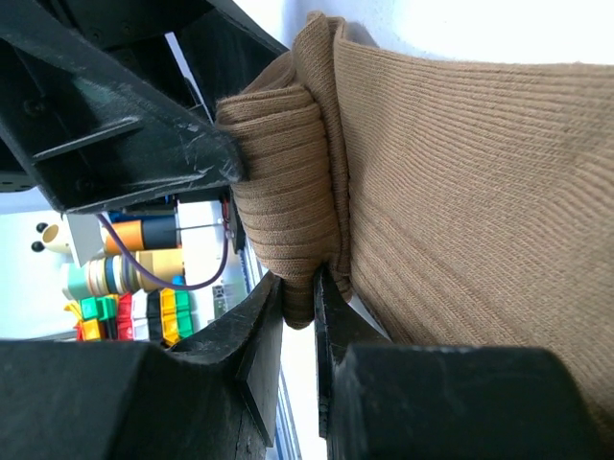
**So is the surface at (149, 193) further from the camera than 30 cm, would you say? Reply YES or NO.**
NO.

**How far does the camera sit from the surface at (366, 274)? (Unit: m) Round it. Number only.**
0.13

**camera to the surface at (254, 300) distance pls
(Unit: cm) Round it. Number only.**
11

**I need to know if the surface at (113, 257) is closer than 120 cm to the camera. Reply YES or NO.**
NO.

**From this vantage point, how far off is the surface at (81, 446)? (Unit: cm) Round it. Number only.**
3

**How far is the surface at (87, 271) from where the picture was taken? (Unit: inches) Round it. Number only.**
84

